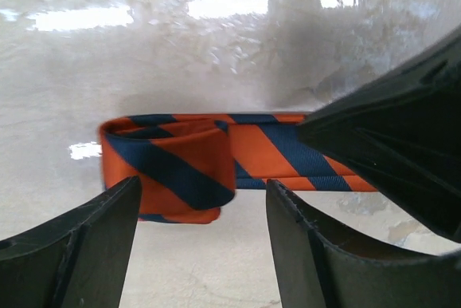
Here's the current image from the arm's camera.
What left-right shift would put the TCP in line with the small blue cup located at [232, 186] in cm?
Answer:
small blue cup not visible
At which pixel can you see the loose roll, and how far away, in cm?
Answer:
[168, 167], 15.2 centimeters
